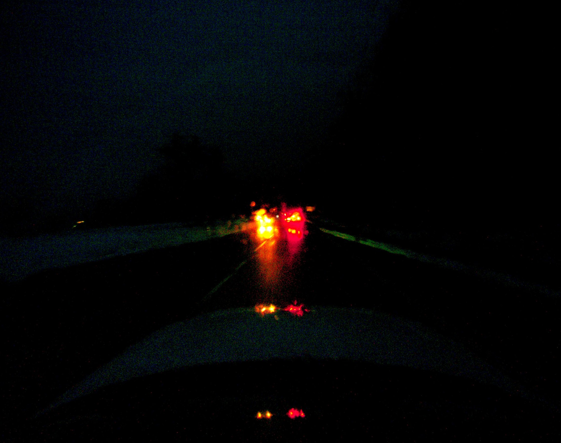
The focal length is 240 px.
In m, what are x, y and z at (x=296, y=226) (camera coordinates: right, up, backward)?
(2.35, -0.61, -33.19)

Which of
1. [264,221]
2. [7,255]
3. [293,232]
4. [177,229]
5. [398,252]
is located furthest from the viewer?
[264,221]

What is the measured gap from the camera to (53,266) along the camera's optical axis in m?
8.46

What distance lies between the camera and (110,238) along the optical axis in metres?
18.3

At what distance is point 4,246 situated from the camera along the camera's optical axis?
16.2m

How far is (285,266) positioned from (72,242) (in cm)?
1699

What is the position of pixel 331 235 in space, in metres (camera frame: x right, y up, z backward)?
(3.65, -0.98, -16.70)

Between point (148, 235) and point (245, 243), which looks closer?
point (245, 243)

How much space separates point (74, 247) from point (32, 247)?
4.27m

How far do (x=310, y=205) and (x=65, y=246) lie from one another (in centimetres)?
6208

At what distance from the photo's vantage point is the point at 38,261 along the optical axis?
1005 cm

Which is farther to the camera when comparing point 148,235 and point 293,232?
point 293,232

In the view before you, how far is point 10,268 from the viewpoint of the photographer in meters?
9.09

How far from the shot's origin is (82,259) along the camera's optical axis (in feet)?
36.4

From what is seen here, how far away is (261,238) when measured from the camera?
56.0 feet

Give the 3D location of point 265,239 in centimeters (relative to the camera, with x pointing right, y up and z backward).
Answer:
(-91, -112, -1531)

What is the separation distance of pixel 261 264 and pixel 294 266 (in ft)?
3.61

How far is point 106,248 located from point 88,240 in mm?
6686

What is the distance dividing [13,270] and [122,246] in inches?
199

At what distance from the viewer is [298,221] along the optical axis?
109ft

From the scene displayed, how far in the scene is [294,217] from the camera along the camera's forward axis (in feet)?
108

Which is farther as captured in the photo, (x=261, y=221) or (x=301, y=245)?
(x=261, y=221)

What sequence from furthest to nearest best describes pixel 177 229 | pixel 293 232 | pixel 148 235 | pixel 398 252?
pixel 293 232 → pixel 177 229 → pixel 148 235 → pixel 398 252
